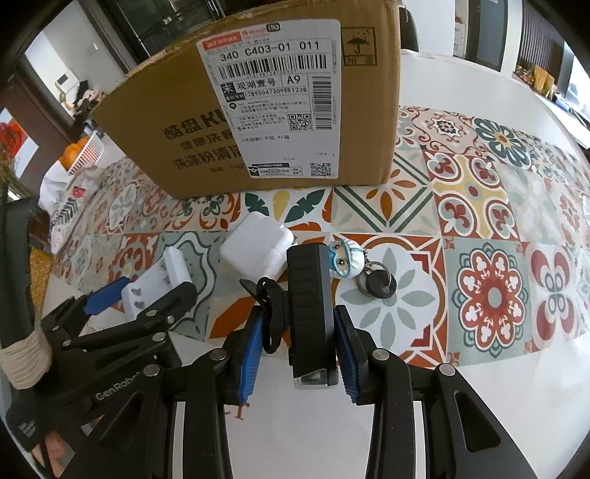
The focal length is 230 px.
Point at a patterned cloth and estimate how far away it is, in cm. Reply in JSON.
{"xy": [478, 221], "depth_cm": 15.0}
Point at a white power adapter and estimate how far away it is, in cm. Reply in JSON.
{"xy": [257, 247], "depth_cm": 15.3}
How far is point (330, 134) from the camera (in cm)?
13.5
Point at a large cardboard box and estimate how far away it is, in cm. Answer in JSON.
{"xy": [165, 115], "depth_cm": 11.9}
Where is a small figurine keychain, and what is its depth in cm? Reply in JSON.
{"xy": [349, 260], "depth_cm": 14.1}
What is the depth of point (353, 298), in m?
0.15
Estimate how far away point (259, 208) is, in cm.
20.3
